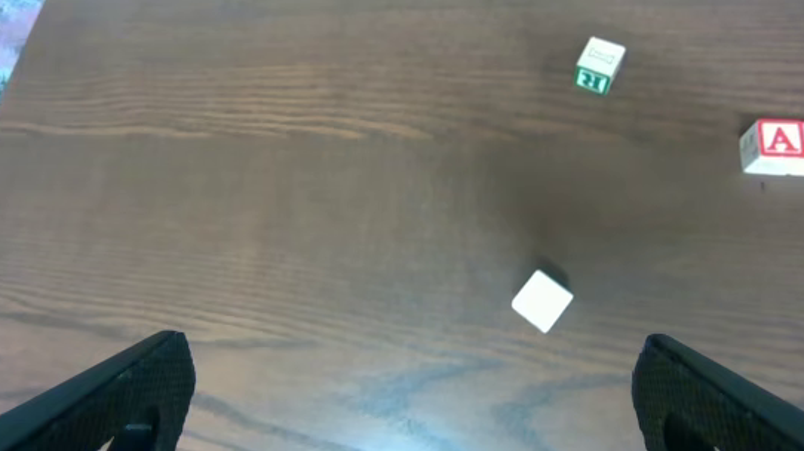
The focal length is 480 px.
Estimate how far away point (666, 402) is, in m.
0.084
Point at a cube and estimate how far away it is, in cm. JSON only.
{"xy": [601, 60], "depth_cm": 38.6}
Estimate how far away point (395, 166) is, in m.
0.422
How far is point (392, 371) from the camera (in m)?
0.361
